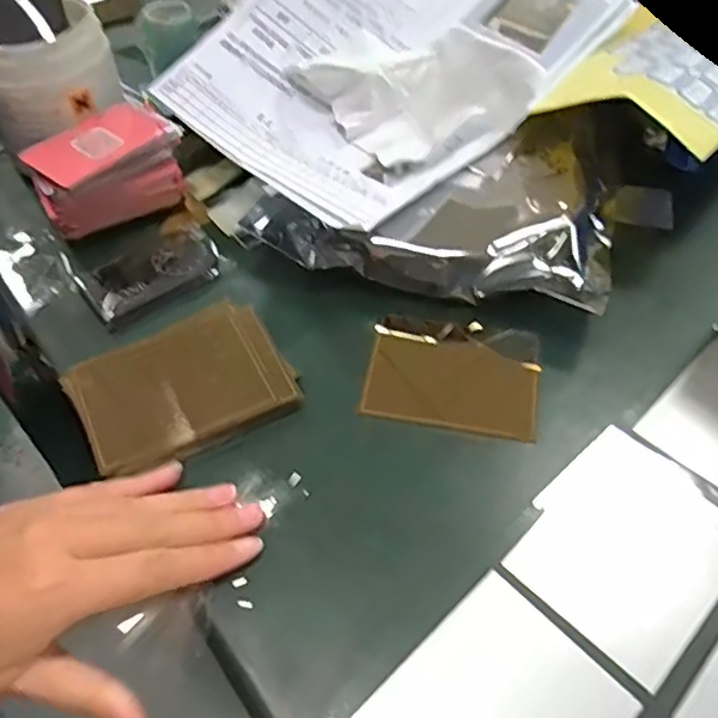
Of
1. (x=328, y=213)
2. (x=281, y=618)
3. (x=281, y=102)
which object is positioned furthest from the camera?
(x=281, y=102)

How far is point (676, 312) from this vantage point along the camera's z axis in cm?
42.3

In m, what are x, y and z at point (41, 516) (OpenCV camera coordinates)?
(-0.137, 0.068, 0.286)

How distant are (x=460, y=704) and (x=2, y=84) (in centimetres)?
46.4

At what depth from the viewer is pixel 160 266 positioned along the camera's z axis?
1.429 ft

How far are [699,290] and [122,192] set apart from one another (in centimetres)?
38.7

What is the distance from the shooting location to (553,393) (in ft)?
1.303

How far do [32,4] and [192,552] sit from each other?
404 mm

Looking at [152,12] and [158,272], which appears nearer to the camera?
[158,272]

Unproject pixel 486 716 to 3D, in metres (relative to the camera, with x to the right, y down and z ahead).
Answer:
(0.057, 0.159, 0.296)

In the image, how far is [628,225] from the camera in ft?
1.515

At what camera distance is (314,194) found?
422 millimetres

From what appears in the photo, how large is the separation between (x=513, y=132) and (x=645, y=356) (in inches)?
6.78

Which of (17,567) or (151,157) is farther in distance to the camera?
(151,157)

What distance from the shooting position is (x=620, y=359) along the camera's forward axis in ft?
1.341

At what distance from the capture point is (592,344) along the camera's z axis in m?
0.413

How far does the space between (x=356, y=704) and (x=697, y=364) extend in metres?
0.269

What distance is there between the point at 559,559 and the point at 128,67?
0.522 meters

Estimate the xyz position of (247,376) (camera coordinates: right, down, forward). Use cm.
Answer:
(-6.2, 1.0, 36.7)

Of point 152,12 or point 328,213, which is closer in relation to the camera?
point 328,213

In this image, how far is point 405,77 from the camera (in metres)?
0.442

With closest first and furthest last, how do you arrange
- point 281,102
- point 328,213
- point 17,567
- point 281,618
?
point 17,567 < point 281,618 < point 328,213 < point 281,102

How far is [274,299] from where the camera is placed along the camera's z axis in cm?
42.8
